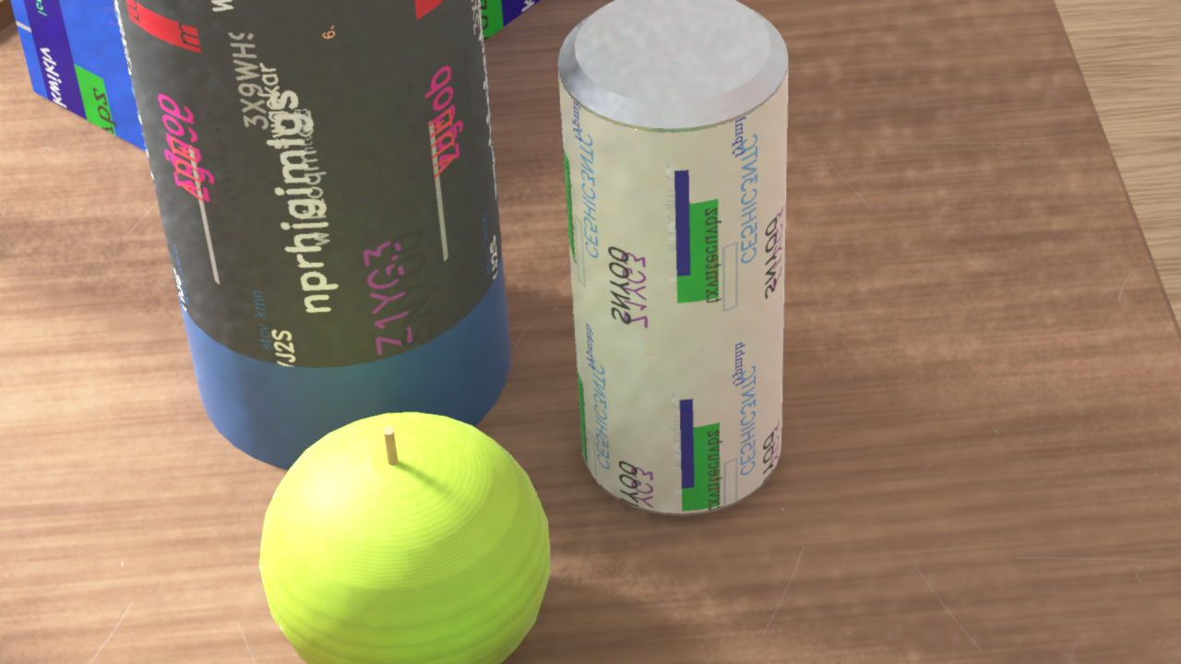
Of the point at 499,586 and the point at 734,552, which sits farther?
the point at 734,552

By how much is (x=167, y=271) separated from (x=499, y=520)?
0.195m

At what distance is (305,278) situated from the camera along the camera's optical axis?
57.8 centimetres

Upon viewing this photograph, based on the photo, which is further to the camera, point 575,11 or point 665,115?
point 575,11

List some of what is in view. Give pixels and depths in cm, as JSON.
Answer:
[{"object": "can", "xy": [677, 247], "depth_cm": 54.2}]

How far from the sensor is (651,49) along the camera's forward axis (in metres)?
0.534

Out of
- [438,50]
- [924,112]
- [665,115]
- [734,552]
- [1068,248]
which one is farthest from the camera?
[924,112]

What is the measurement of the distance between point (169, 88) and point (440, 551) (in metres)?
0.127

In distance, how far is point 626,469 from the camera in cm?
59.9

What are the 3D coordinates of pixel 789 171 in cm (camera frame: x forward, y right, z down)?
(71.3, 6.1, -4.9)

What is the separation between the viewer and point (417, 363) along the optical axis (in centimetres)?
60.6

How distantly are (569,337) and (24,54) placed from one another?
215 mm

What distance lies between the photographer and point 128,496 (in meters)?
0.623

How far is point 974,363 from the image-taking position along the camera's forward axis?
0.647 meters

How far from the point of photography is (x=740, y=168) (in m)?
0.532

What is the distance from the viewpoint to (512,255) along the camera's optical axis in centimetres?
68.9

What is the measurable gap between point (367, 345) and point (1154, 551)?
0.207 meters

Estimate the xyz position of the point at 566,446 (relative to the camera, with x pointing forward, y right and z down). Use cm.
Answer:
(63.0, -0.6, 3.1)
